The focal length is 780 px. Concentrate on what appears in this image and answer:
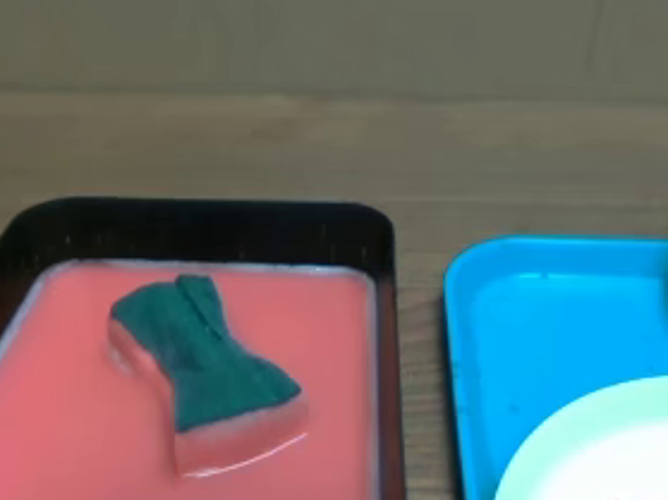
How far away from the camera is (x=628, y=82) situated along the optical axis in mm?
602

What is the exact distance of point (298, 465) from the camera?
30.4cm

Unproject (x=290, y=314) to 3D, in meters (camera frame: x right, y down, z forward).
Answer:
(-0.021, 0.031, 0.379)

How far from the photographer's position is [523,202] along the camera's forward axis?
477mm

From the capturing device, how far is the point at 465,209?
47.2cm

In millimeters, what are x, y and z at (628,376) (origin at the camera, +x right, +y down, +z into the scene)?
(130, 55, 347)

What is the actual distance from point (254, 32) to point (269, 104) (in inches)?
2.25

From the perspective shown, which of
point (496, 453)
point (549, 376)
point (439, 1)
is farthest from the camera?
point (439, 1)

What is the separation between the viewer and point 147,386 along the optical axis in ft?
1.11

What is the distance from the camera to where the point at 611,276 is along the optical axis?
0.41 meters

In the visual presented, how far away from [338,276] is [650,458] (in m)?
0.17

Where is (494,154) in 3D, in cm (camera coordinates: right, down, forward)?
(11.0, -6.6, 53.0)

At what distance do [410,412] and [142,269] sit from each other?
16.3 centimetres

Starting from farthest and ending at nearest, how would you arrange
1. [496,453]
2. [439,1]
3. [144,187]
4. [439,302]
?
[439,1] → [144,187] → [439,302] → [496,453]

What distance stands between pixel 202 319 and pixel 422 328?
0.11m

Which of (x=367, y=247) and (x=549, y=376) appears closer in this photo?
(x=549, y=376)

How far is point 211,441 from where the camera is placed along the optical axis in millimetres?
297

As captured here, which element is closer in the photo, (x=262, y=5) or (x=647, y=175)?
(x=647, y=175)

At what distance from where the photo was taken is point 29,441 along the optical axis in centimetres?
31.3

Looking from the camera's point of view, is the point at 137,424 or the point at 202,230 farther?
the point at 202,230

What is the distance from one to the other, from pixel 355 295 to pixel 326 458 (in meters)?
0.10

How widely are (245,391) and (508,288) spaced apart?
15.9 cm

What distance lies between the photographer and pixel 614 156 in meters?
0.53
